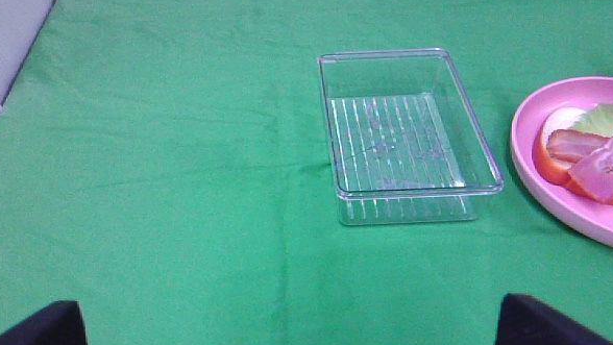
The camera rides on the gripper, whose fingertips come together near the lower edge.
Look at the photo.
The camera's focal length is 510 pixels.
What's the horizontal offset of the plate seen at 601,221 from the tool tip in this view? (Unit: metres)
0.267 metres to the right.
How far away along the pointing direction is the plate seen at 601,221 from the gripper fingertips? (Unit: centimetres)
29.8 centimetres or so.
